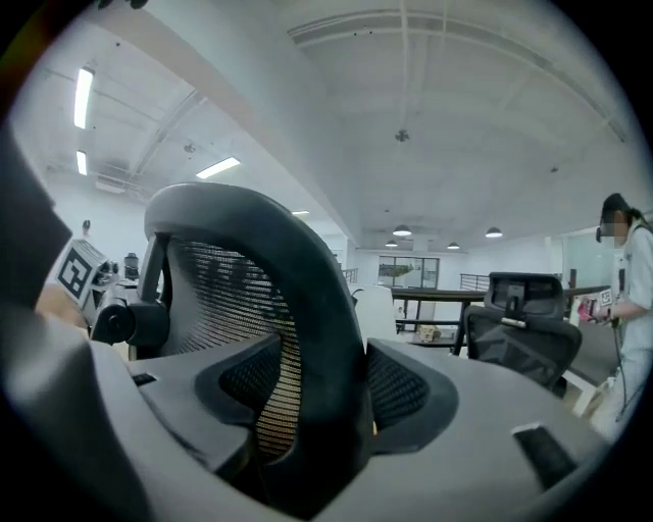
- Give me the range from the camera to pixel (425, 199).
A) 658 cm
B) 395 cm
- B
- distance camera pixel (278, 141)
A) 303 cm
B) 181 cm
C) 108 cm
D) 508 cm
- C
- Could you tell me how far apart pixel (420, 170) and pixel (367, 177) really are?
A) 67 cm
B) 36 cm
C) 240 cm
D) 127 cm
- D
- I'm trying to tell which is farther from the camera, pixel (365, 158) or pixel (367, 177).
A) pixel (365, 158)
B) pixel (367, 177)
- B
